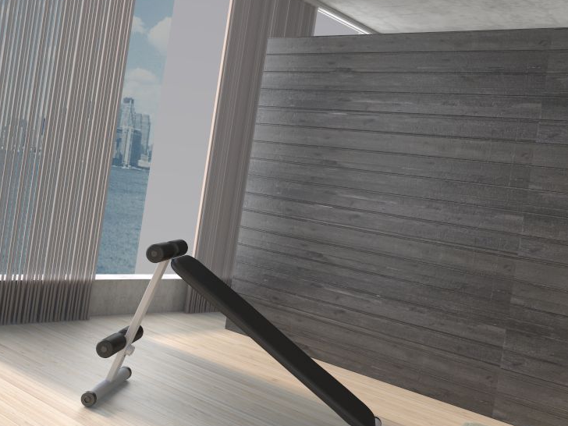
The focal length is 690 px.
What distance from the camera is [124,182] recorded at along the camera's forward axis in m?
33.5

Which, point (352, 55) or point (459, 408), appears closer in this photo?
point (459, 408)

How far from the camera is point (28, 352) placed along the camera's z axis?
3653mm

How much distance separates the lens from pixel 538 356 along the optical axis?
374 cm

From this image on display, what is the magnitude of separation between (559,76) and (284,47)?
190 cm

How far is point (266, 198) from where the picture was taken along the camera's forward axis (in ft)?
16.1

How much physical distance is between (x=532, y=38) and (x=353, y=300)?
1858 millimetres

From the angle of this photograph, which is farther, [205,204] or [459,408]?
[205,204]

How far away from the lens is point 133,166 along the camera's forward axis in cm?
3361

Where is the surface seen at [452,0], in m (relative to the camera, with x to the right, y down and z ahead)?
(1.34, -1.70, 5.59)

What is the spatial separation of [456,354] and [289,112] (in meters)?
1.96

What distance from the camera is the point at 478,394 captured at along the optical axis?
12.9 feet

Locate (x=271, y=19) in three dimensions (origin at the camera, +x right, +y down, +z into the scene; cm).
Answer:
(-10, -160, 570)

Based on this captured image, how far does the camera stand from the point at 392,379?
4241 millimetres

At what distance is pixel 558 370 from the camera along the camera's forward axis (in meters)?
3.68

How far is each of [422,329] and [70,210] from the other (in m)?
2.31

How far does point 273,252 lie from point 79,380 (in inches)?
72.9

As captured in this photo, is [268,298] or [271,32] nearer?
[268,298]

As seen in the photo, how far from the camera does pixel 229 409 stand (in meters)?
3.28

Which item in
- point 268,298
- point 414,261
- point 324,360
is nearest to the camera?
point 414,261

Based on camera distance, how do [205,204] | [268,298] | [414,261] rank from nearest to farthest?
[414,261] → [268,298] → [205,204]

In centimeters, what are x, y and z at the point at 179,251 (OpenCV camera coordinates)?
(-49, 18, 322)

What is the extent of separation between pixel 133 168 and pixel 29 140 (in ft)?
98.9
